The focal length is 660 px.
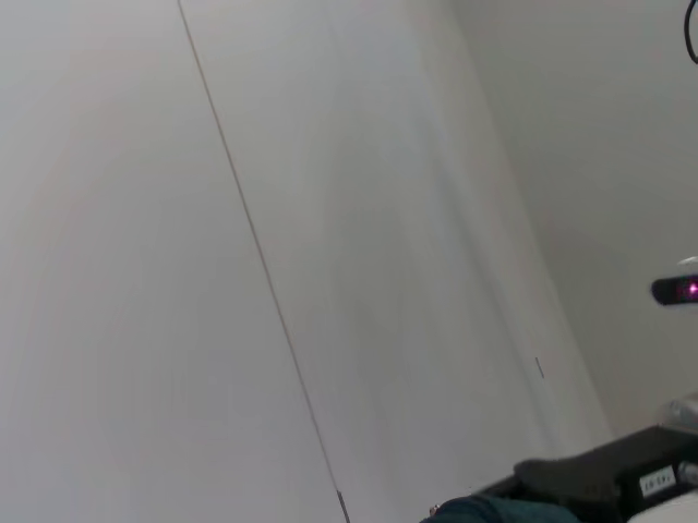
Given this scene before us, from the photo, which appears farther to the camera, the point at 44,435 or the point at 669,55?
the point at 669,55

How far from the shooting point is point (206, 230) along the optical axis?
1.913 ft

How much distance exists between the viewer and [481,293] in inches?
42.01

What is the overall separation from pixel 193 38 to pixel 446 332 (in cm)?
49.8

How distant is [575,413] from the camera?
125.9 centimetres

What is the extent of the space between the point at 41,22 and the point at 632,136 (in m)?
1.166

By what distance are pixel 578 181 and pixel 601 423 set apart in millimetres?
505

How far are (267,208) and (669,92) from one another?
0.993 meters

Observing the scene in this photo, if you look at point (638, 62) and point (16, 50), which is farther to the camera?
point (638, 62)

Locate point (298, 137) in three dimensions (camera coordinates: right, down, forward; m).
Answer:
(-0.050, -0.146, 0.763)

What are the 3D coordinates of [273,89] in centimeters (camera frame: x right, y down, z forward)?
(-7.7, -19.8, 75.2)

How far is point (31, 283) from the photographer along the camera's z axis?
431mm

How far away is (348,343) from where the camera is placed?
2.319 ft

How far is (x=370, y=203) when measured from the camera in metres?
0.854

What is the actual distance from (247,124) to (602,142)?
0.943 metres

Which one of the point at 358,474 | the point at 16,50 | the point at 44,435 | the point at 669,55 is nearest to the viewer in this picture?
the point at 44,435

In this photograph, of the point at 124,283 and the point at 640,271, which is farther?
the point at 640,271

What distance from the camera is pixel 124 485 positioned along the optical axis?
1.441 feet

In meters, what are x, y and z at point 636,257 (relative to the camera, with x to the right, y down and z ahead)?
(0.595, -0.014, 1.355)

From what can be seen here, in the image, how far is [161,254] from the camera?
531 mm

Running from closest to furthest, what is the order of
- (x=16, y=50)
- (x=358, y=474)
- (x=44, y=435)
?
(x=44, y=435) < (x=16, y=50) < (x=358, y=474)

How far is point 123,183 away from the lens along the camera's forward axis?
0.523 metres

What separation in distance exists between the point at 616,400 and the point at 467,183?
1.942ft
